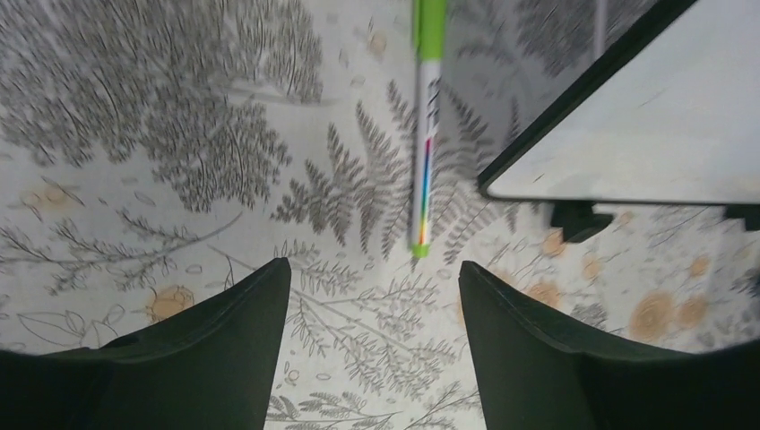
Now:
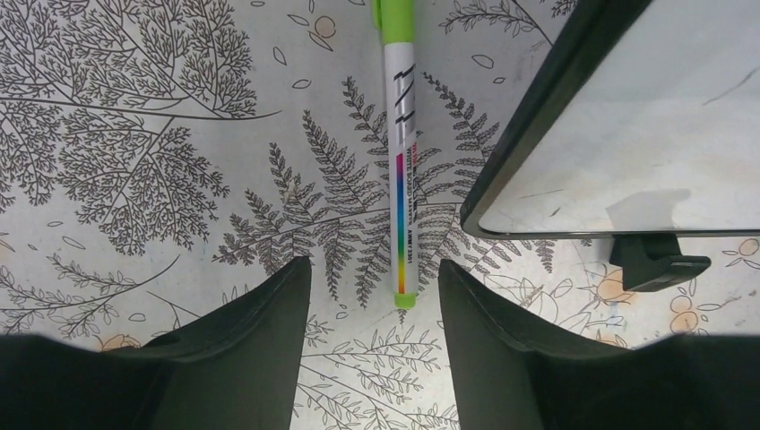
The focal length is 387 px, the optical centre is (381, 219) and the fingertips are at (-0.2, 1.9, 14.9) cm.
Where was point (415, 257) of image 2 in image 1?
[429, 218]
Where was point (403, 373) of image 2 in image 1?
[411, 314]
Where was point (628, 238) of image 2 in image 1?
[565, 206]
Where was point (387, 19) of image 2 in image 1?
[426, 41]
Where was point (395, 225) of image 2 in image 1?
[420, 192]
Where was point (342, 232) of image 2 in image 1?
[376, 198]
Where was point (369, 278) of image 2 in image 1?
[392, 235]
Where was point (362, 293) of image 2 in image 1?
[386, 247]
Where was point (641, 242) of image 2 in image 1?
[575, 206]
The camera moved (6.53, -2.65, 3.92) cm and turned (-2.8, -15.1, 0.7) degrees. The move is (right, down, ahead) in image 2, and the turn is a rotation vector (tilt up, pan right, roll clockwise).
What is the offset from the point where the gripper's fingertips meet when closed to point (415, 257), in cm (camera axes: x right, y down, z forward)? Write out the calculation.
Same point in image 1: (429, 218)
Lens distortion: small
With the camera's turn undone = (429, 218) rotated by (2.8, 15.1, -0.7) degrees = (539, 197)
Parallax in x = 539 - 415 = 124 px
Pixels from centre = 539 - 381 = 158 px
Depth = (focal length * move right - pixels from centre * move ahead) / parallax = (387 * 6.53 - 158 * 3.92) / 124 = (2527.11 - 619.36) / 124 = 1907.75 / 124 = 15.4 cm
Right of the camera = (x - centre x) * depth / focal length = (415 - 381) * 15.4 / 387 = 1.4 cm
Down from the camera = (y - centre y) * depth / focal length = (257 - 219) * 15.4 / 387 = 1.5 cm
Offset = (right, down, depth) - fingertips = (1.4, 1.5, 15.4) - (-0.2, 1.9, 14.9) = (1.6, -0.4, 0.5) cm
Between the fingers? maybe
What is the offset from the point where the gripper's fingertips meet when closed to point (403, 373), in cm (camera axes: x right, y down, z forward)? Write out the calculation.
Same point in image 1: (411, 314)
Lens distortion: small
With the camera's turn undone = (411, 314) rotated by (2.8, 15.1, -0.7) degrees = (518, 298)
Parallax in x = 518 - 403 = 115 px
Pixels from centre = 518 - 381 = 137 px
Depth = (focal length * move right - pixels from centre * move ahead) / parallax = (387 * 6.53 - 137 * 3.92) / 115 = (2527.11 - 537.04) / 115 = 1990.07 / 115 = 17.3 cm
Right of the camera = (x - centre x) * depth / focal length = (403 - 381) * 17.3 / 387 = 1.0 cm
Down from the camera = (y - centre y) * depth / focal length = (373 - 219) * 17.3 / 387 = 6.9 cm
Offset = (right, down, depth) - fingertips = (1.0, 6.9, 17.3) - (-0.2, 1.9, 14.9) = (1.2, 5.0, 2.4) cm
Between the fingers? no
